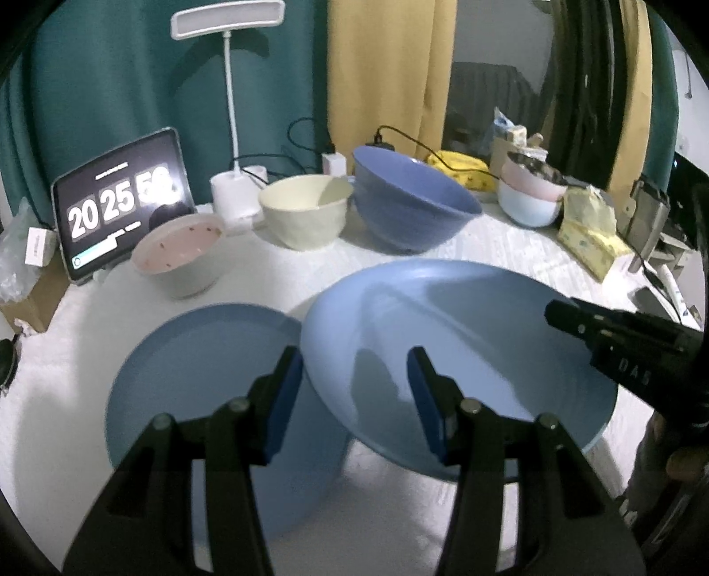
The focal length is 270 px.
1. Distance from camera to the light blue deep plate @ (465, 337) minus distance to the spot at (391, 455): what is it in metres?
0.107 m
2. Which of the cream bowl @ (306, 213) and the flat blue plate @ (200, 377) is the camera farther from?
the cream bowl
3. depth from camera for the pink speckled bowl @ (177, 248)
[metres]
0.298 m
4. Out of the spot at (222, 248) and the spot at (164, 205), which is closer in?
the spot at (222, 248)
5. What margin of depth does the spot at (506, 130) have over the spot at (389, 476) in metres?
0.271 m
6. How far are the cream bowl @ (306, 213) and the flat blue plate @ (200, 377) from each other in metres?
0.193 m
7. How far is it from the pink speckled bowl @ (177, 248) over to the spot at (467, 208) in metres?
0.375 m
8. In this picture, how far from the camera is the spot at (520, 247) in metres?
0.347 m
